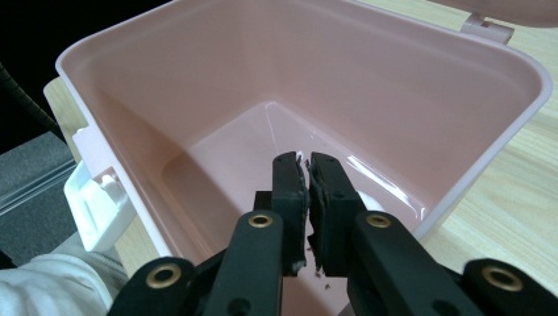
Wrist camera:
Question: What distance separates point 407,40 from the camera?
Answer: about 15.4 cm

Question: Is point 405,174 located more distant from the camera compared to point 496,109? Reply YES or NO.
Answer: YES

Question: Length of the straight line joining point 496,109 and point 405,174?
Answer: about 9.0 cm

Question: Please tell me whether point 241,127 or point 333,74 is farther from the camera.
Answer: point 241,127

